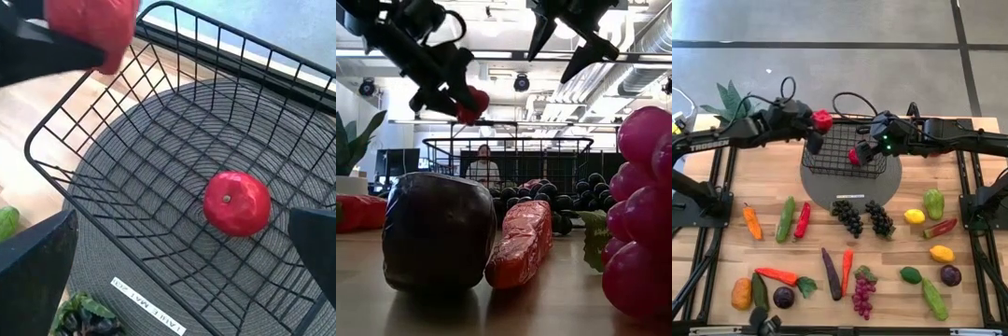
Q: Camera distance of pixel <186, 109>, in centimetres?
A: about 41.6 cm
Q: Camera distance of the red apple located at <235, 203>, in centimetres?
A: about 29.7 cm
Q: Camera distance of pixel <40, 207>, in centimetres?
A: about 40.8 cm
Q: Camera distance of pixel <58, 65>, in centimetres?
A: about 22.0 cm
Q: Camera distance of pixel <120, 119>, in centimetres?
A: about 43.3 cm
